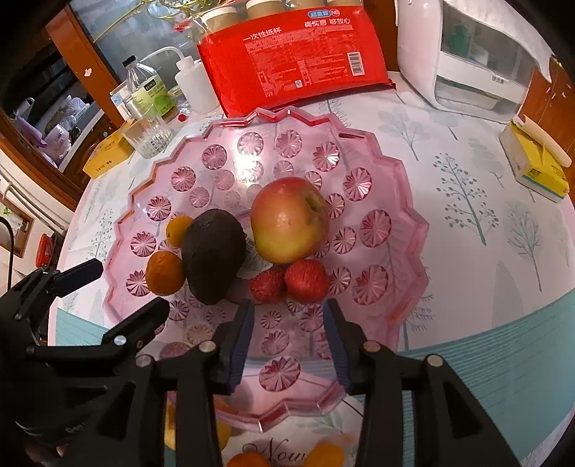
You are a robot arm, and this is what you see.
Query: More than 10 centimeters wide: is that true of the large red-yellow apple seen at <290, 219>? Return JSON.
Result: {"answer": false}
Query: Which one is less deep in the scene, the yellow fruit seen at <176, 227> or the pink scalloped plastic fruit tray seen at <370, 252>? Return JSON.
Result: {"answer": "pink scalloped plastic fruit tray"}
